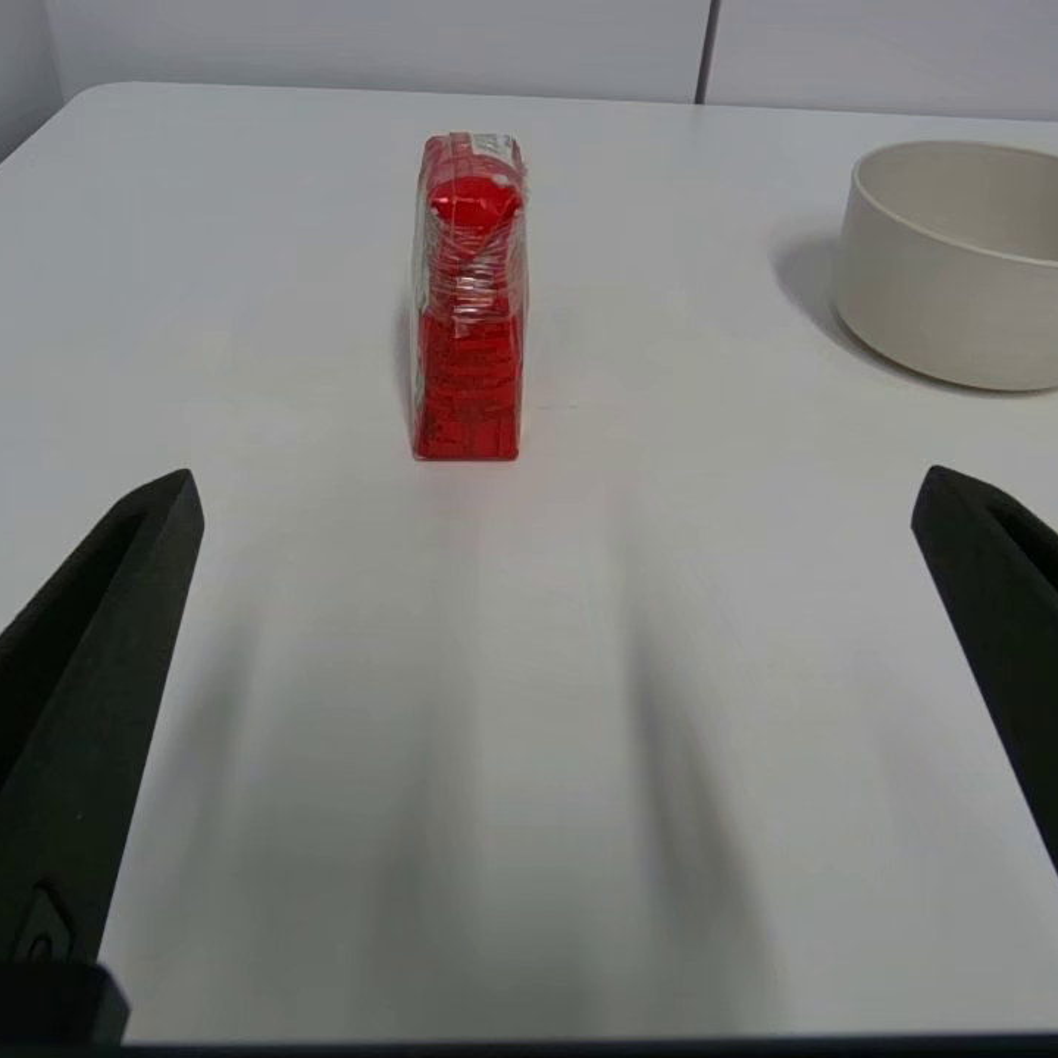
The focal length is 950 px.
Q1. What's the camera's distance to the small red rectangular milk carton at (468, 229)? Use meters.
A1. 0.253 meters.

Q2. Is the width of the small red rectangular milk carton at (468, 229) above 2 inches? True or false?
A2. false

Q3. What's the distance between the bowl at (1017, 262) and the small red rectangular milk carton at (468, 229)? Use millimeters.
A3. I'd say 182 millimeters.

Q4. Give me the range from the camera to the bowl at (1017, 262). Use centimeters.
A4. 30.3 centimeters from the camera.

